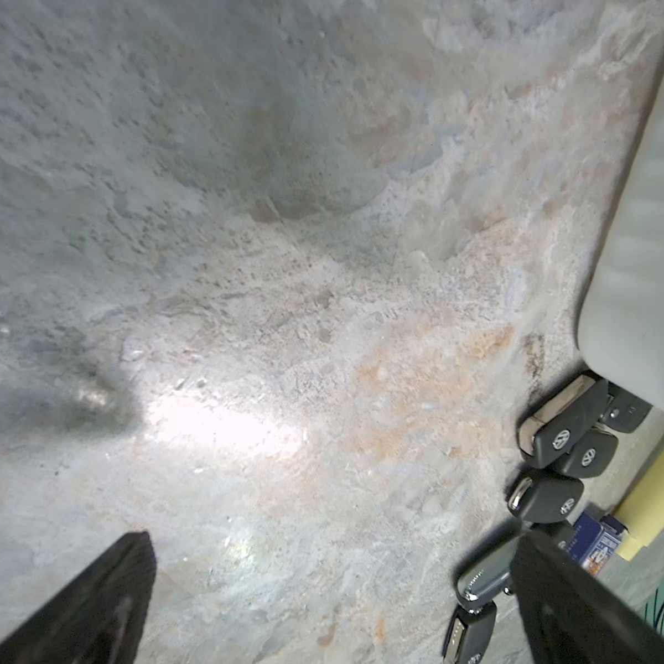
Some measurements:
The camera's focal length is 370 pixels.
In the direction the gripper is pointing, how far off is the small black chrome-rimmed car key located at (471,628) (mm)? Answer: ~84mm
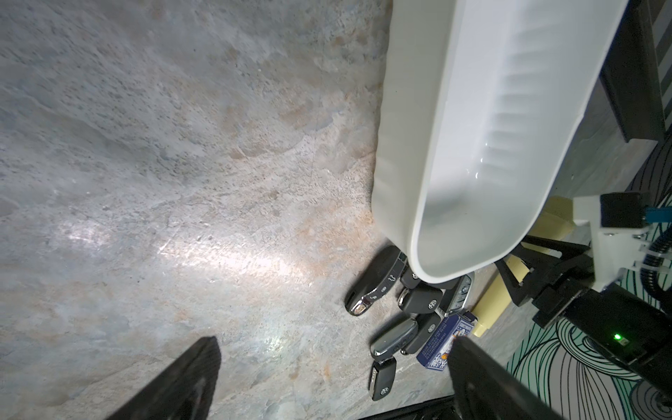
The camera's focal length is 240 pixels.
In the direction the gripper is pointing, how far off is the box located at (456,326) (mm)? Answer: ~177mm
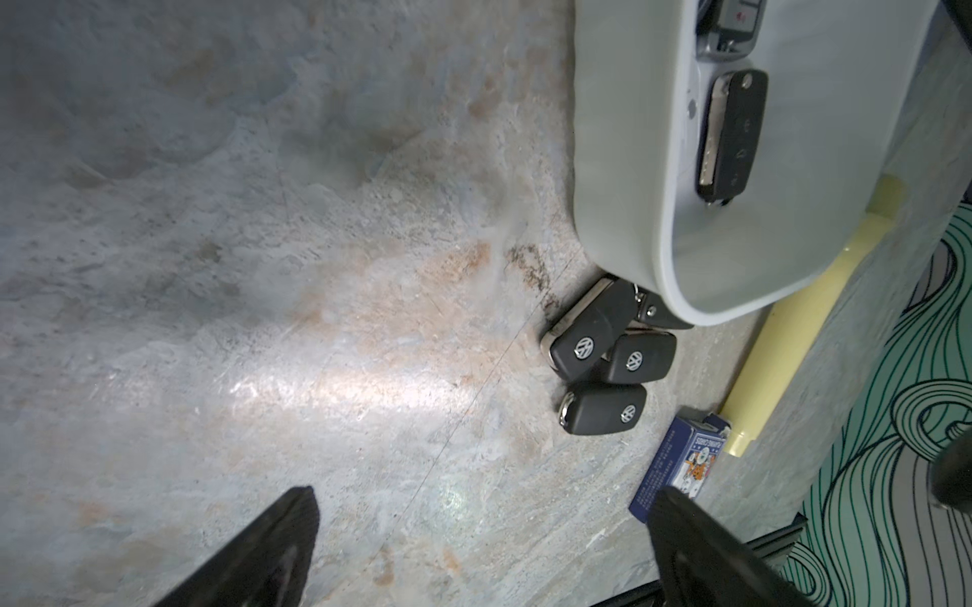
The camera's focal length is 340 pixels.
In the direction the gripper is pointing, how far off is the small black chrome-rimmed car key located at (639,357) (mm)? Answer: ~116mm
